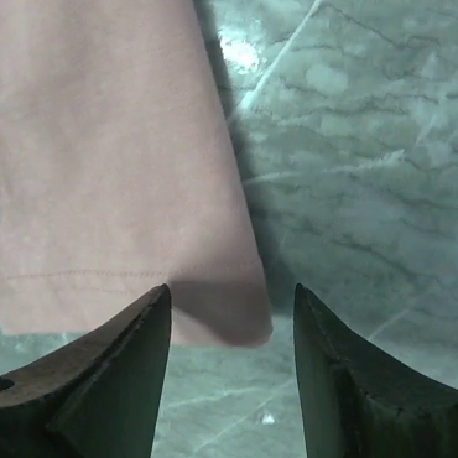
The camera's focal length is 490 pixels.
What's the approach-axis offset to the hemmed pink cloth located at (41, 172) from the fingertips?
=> Roughly 3.2 centimeters
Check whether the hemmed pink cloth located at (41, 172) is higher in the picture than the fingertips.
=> Yes
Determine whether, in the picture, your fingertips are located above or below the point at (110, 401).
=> Above
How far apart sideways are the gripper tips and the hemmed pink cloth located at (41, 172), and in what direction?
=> 6.0 centimeters to the left
